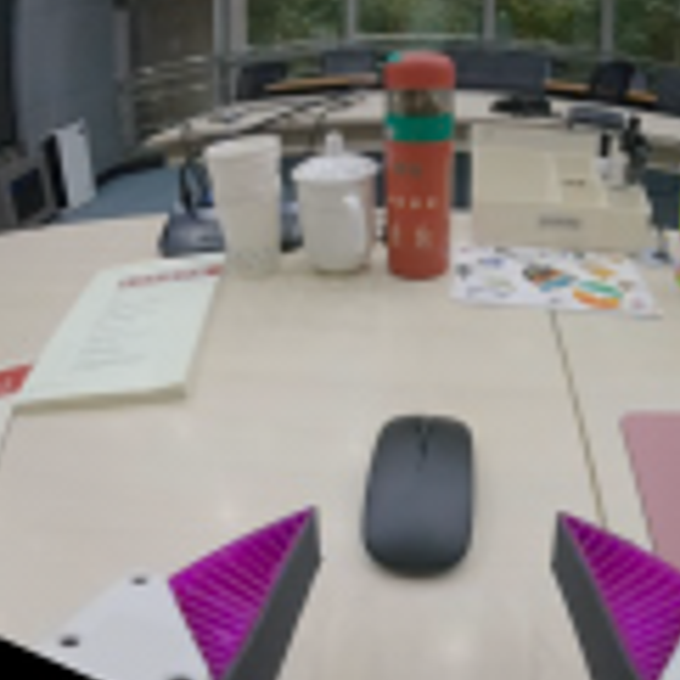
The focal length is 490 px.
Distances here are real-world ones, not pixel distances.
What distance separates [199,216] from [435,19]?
15.923ft

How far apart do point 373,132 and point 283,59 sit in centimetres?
388.3

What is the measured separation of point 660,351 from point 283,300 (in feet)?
1.17

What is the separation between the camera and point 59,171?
11.990ft

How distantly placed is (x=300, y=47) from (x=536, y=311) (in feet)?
16.71

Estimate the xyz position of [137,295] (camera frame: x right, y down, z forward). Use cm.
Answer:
(-22.3, -4.7, 50.3)

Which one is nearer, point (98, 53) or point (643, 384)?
point (643, 384)

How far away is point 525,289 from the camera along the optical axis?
1.511 feet

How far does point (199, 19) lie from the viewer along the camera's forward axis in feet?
14.18

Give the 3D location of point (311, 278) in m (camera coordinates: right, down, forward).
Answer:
(-0.031, -0.065, 0.521)

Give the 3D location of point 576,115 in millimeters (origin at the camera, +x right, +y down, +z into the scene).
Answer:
(751, -758, 1374)

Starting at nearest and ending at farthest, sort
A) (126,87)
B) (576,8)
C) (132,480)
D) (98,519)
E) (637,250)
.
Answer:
(98,519) < (132,480) < (637,250) < (576,8) < (126,87)

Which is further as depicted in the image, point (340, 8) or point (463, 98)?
point (340, 8)

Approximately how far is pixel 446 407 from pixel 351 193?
9.12 inches

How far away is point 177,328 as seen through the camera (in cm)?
43.4

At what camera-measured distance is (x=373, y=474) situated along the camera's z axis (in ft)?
0.87

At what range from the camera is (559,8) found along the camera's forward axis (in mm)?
3880

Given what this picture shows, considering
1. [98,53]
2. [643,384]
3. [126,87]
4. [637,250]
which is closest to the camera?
[643,384]

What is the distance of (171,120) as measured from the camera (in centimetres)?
498.1

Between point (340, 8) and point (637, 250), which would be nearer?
point (637, 250)

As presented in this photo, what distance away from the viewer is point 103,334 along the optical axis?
17.32 inches

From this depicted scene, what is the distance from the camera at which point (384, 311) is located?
44.9cm

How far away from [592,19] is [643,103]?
217.8cm
